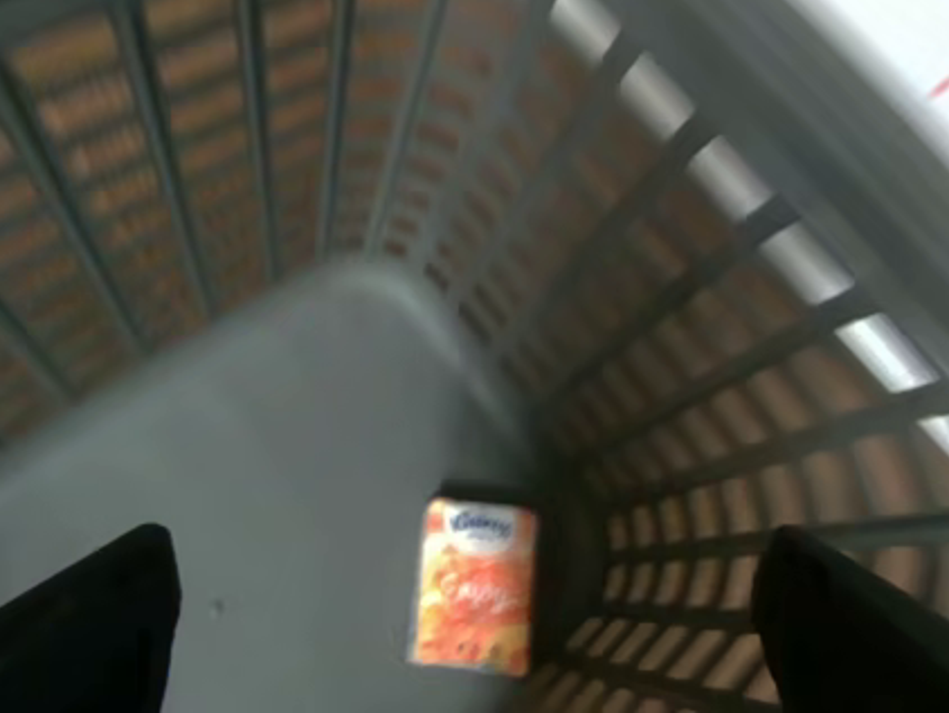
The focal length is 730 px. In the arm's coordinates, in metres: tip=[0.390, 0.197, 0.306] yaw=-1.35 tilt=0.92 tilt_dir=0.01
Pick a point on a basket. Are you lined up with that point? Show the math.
Basket: at (662, 307)
Spot straight below the gripper: (300, 626)
Gap right in the picture ≈ 0.114 m
Gap up in the picture ≈ 0.112 m
Picture right, in the arm's axes = (cos(yaw), sin(yaw)) = (cos(-1.35), sin(-1.35)) = (0.219, -0.976)
Picture up, in the arm's axes = (-sin(yaw), cos(yaw)) = (0.976, 0.219)
Move = gap right * picture right + gap up * picture up = 0.114 * (0.219, -0.976) + 0.112 * (0.976, 0.219) = (0.134, -0.087) m
Goal = tip + move = (0.390, 0.197) + (0.134, -0.087) = (0.524, 0.110) m
Length of the move = sqrt(0.134^2 + (-0.087)^2) = 0.160 m
Lined up (within 0.02 m)? 0.160 >= 0.02, so no
